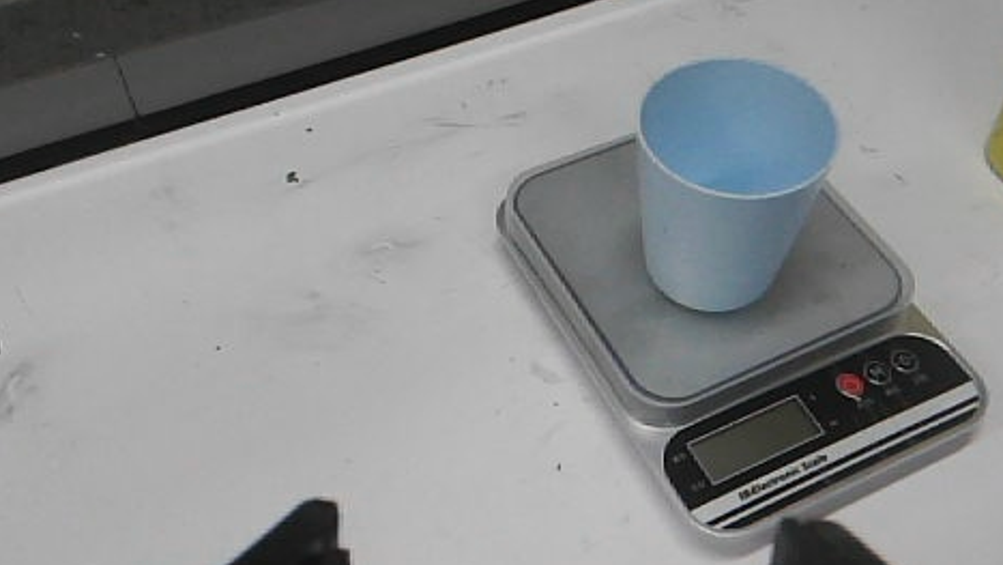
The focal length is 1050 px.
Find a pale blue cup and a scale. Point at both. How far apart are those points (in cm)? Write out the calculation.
Pale blue cup: at (737, 132), depth ≈ 43.3 cm
Scale: at (776, 409), depth ≈ 43.4 cm
Offset in the image plane ≈ 11.5 cm
Depth offset = 43.4 - 43.3 = 0.1 cm
Distance = sqrt(offset in the image plane^2 + depth offset^2) = sqrt(11.5^2 + 0.1^2) = 11.5 cm
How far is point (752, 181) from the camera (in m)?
0.45
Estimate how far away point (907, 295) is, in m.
0.46
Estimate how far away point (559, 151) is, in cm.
55.5
